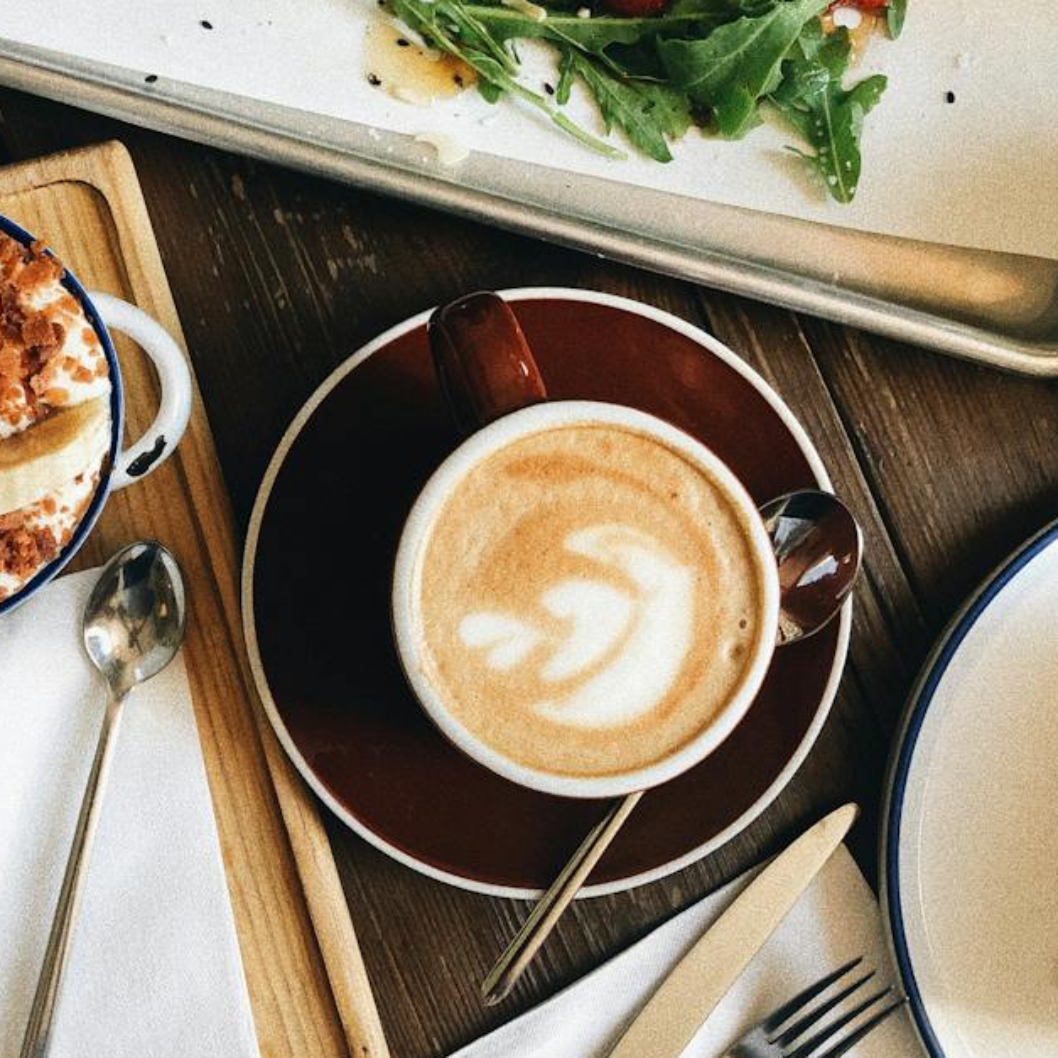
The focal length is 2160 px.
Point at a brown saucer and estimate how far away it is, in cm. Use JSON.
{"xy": [350, 604], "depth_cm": 54.5}
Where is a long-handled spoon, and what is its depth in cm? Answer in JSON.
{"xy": [124, 667], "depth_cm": 54.0}
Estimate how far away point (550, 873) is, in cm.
53.7
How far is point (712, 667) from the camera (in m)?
0.505
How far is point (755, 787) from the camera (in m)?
0.540
